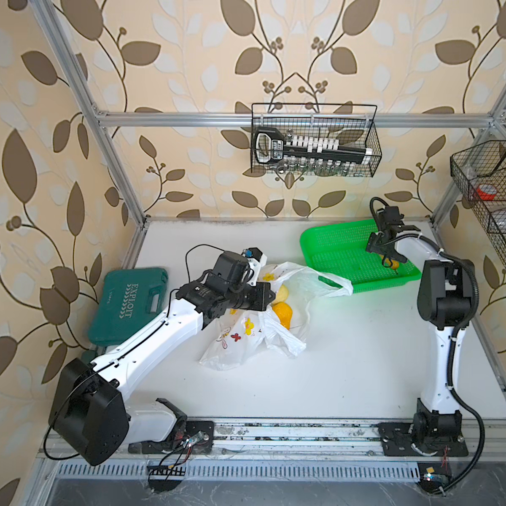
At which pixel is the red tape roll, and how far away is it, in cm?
(486, 192), 82.8 cm
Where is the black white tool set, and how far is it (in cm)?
(272, 145), 85.6 cm
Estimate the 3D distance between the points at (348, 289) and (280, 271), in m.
0.19
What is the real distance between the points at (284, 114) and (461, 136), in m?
0.58
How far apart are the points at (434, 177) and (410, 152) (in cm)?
15.2
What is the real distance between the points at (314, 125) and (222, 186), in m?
0.40
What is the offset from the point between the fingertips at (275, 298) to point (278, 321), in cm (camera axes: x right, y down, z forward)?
0.5, 4.6, -6.0
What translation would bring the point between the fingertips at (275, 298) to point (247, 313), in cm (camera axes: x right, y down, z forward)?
-7.2, 3.8, -0.9
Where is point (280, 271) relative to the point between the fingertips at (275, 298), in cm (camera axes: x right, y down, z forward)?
1.5, -6.6, 6.4
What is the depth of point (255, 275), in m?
0.73
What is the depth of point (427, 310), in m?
0.63
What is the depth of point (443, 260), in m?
0.64
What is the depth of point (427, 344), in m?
0.66
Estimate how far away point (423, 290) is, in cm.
64.6
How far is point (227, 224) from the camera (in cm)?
122.9
